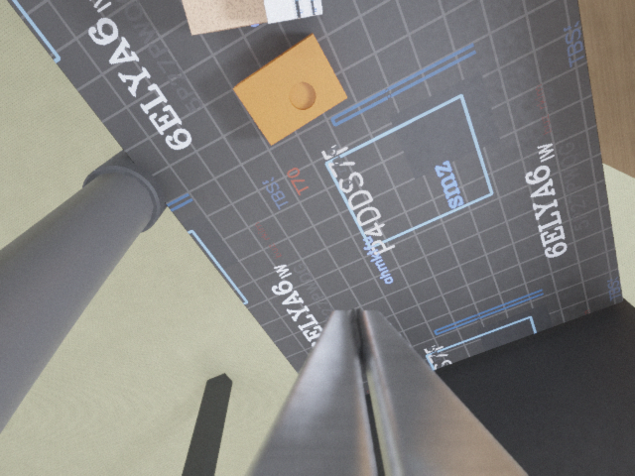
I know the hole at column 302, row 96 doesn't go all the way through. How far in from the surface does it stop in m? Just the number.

0.007

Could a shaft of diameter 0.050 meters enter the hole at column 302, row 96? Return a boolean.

False

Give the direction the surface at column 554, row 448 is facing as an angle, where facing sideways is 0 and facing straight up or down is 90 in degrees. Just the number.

0

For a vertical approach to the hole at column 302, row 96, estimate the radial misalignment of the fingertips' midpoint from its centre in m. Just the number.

0.019

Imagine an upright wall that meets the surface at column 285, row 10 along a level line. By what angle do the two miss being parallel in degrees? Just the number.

79

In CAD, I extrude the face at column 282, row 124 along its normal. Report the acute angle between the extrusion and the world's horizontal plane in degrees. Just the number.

90

